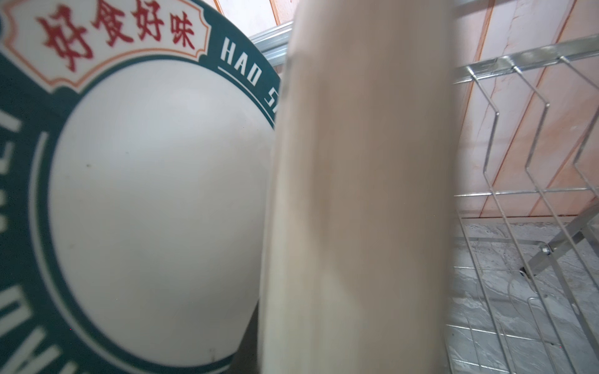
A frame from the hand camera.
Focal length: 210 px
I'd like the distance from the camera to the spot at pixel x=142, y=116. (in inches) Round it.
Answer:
Roughly 4 inches
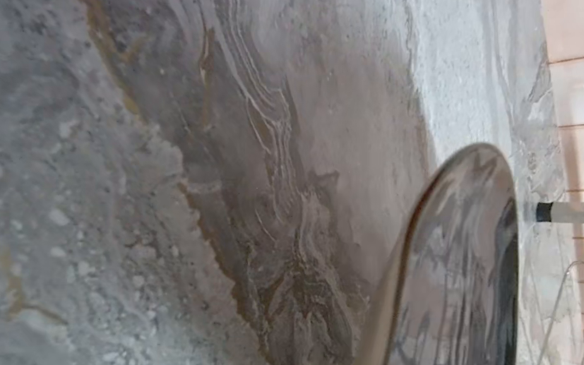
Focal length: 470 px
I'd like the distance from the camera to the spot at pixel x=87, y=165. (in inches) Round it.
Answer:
Roughly 5 inches
